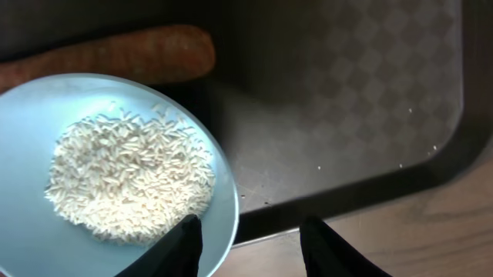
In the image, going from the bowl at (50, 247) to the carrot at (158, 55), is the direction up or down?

up

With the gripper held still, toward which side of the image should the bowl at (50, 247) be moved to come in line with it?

right

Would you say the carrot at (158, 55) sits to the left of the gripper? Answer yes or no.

Yes.

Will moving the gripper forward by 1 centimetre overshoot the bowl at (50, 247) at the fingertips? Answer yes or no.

No.

